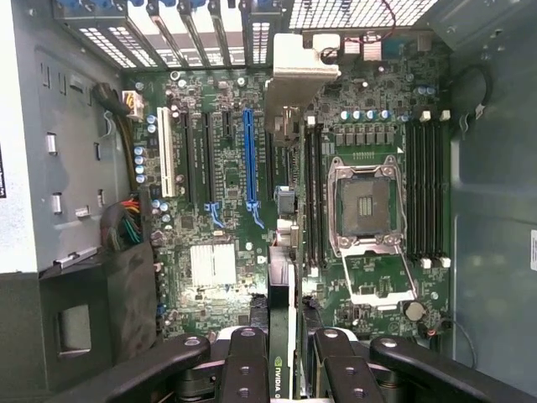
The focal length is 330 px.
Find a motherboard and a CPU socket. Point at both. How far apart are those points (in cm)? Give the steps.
Motherboard: pixel (211, 167), depth ≈ 33.2 cm
CPU socket: pixel (366, 213), depth ≈ 34.0 cm
Offset across the image ≈ 16.4 cm
Depth offset = 34.0 - 33.2 = 0.8 cm
Total distance = √(offset across the image² + depth offset²) = √(16.4² + 0.8²) = 16.4 cm
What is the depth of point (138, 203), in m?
0.310
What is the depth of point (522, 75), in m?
0.243
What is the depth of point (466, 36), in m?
0.263
